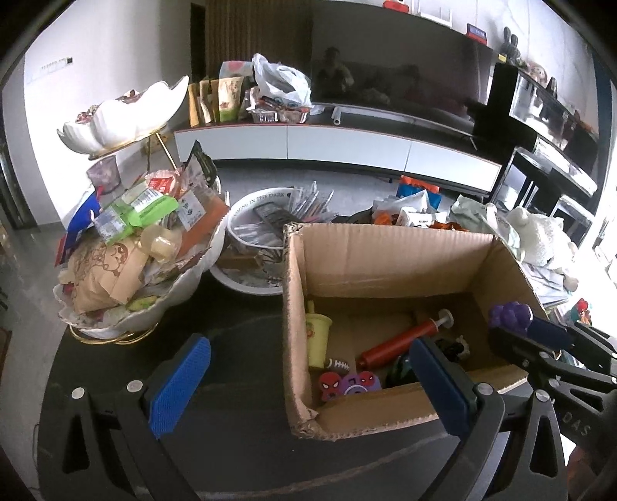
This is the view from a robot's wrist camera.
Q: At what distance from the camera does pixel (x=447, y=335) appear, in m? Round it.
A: Relative to the camera, pixel (x=447, y=335) sits at a depth of 0.27 meters.
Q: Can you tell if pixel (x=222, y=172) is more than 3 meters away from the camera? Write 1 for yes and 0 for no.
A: 0
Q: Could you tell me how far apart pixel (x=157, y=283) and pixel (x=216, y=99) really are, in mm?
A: The Euclidean distance from pixel (x=157, y=283) to pixel (x=216, y=99) measures 1252 millimeters.
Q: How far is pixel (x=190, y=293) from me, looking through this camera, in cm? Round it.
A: Along the camera's viewing axis, pixel (x=190, y=293) is 22 centimeters out.
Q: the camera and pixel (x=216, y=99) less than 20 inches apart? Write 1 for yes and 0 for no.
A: 0
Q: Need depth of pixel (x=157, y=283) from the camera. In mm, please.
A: The distance between the lens and pixel (x=157, y=283) is 202 millimeters.
